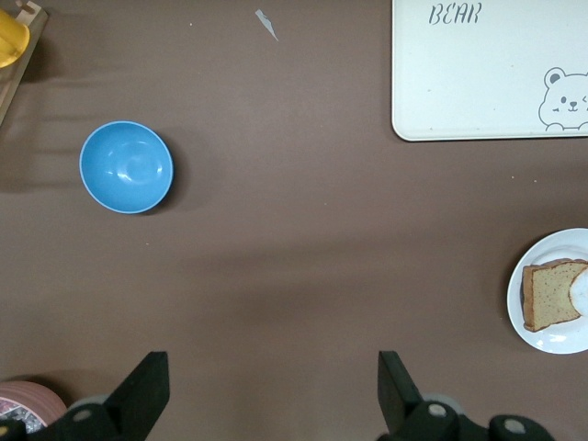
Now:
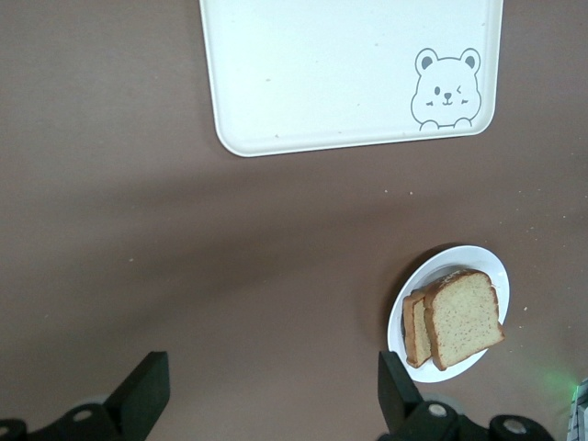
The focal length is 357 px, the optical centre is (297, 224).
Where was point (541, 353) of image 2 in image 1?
out of view
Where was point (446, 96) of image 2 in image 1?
[572, 104]
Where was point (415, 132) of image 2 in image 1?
[542, 132]
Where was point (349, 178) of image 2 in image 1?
[483, 164]
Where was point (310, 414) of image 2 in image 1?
[433, 356]
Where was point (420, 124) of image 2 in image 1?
[546, 126]
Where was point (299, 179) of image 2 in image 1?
[444, 161]
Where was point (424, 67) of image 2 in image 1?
[552, 82]
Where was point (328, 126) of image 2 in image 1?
[469, 124]
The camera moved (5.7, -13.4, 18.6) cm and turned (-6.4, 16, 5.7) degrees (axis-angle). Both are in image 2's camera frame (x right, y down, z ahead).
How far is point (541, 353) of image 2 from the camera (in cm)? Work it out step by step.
Match in image 1: out of view, so can't triangulate
Depth ≈ 68.4 cm
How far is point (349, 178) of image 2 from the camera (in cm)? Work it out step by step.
Match in image 1: (483, 164)
Lens distortion: small
With the camera's turn undone = (483, 164) rotated by (6.4, -16, -5.7) degrees = (365, 117)
Shift in y = 117 − 178 = -61 px
Pixels from centre = 117 − 224 = -107 px
Depth = (focal length × move down − pixels from centre × move ahead) ÷ shift = (357 × (-13.4) − (-107) × 18.6) ÷ (-61) = (-4783.8 − (-1990.2)) ÷ (-61) = -2793.6 ÷ (-61) = 45.8 cm
